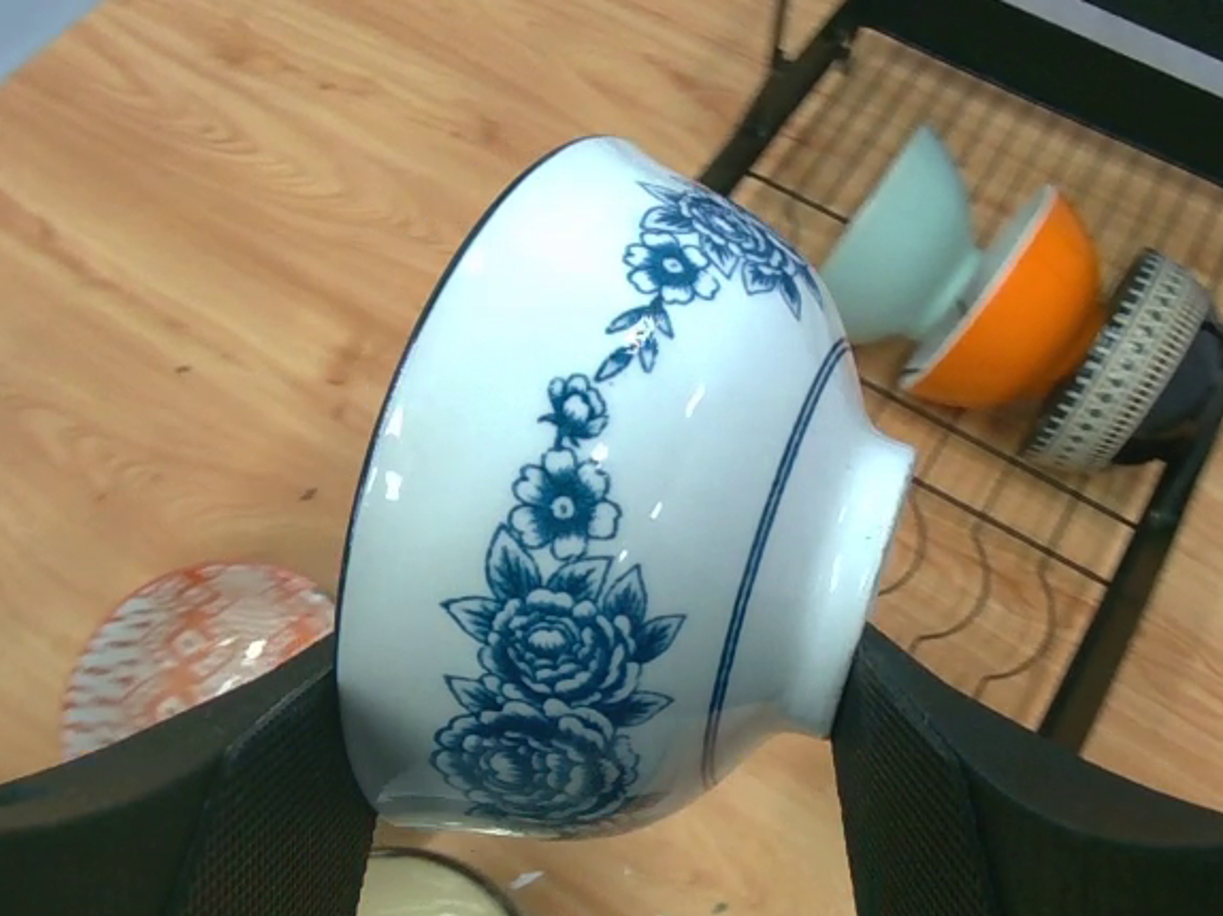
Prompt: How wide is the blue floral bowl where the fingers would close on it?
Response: About 0.066 meters.

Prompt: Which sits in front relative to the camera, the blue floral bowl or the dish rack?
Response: The blue floral bowl.

